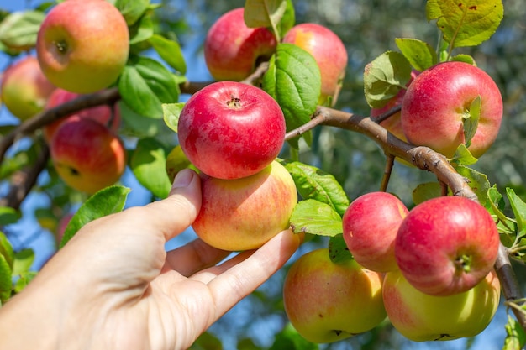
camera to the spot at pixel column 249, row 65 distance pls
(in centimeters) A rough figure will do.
roughly 73 cm

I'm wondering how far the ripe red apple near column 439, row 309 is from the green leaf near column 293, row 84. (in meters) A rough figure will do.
roughly 0.19 m

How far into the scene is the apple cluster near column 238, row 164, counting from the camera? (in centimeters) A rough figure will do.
roughly 57 cm

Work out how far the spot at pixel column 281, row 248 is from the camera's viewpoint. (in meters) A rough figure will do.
roughly 0.61 m

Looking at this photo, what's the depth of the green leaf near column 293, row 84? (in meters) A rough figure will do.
roughly 0.64 m

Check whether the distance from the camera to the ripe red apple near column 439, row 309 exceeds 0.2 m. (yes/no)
yes

